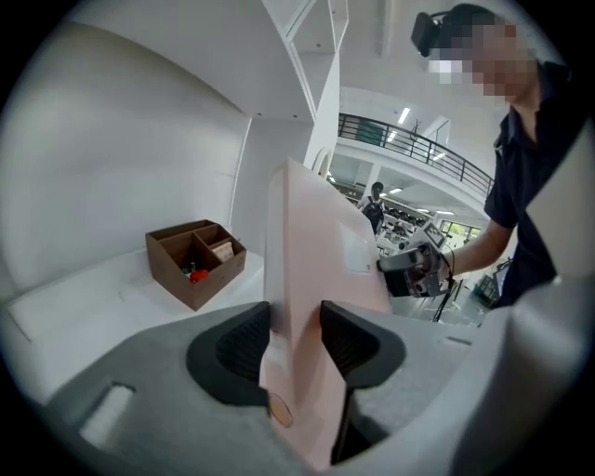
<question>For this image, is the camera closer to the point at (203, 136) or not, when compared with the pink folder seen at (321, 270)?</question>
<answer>Nope.</answer>
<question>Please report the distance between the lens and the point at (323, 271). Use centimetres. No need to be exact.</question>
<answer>12 cm.</answer>
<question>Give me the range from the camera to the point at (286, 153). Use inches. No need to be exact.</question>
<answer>16 in.</answer>
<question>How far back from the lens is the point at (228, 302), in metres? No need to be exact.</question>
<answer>0.28 m.</answer>
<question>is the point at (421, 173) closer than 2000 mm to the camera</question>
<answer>Nope.</answer>
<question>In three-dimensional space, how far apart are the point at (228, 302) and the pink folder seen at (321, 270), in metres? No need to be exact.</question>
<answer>0.27 m.</answer>
